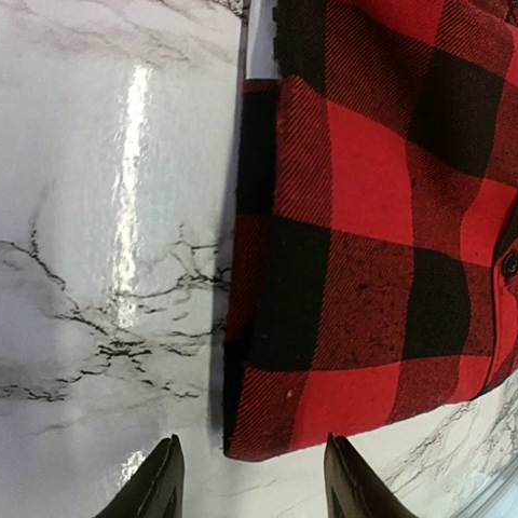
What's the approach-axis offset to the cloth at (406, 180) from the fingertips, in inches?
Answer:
about 2.1 inches
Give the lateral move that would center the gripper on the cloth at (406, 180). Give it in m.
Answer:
right by 0.052 meters
